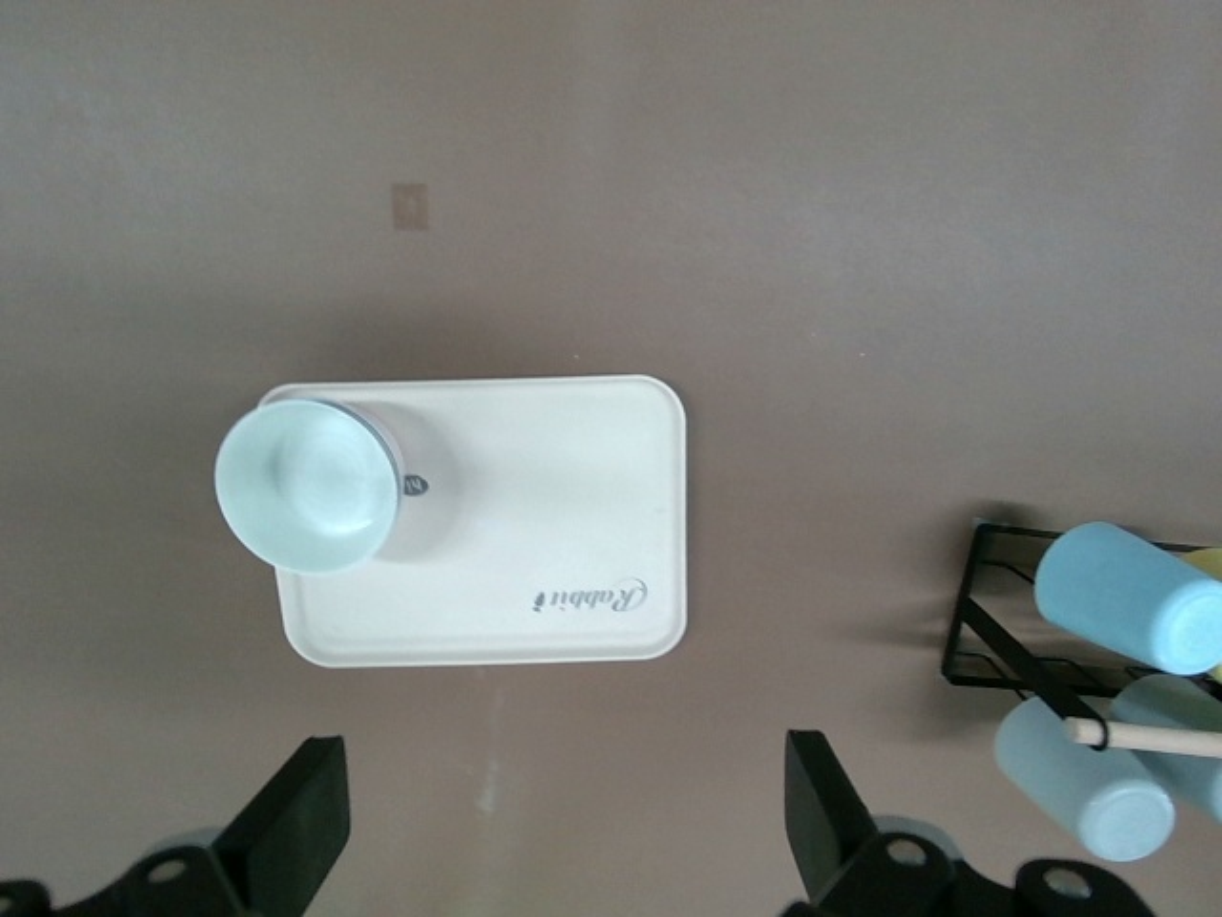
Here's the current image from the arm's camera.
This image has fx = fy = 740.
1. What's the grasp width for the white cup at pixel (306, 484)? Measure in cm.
12 centimetres.
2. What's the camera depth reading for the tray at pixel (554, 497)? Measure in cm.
54 centimetres.
